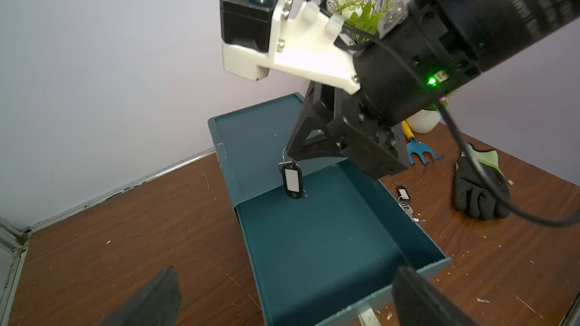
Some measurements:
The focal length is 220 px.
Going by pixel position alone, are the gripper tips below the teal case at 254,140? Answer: yes
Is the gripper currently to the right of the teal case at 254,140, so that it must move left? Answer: yes
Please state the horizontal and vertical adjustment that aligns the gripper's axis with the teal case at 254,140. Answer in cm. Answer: 4.4 centimetres to the left, 6.0 centimetres down
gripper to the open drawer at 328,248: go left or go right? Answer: right
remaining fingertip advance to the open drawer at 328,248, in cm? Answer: approx. 13.9 centimetres
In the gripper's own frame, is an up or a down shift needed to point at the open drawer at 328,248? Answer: down
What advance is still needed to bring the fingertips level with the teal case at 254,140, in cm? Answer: approx. 24.0 centimetres
